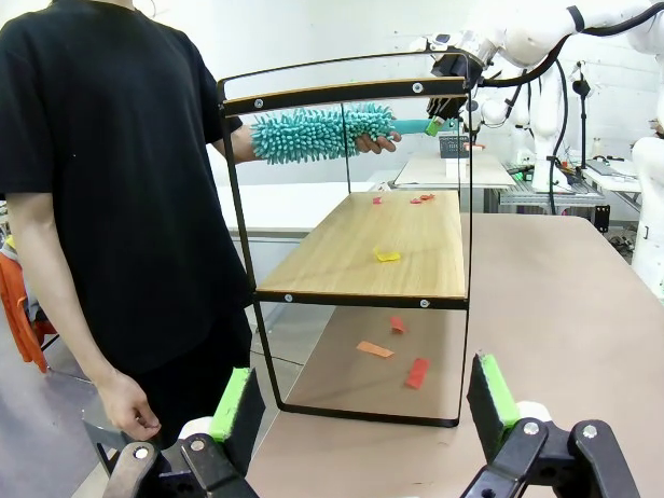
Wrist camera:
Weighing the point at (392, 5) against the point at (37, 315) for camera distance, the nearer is the point at (37, 315).
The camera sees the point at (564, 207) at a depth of 1.7 m.
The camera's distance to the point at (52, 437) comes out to 1.2 m.
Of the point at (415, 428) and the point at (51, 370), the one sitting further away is the point at (51, 370).
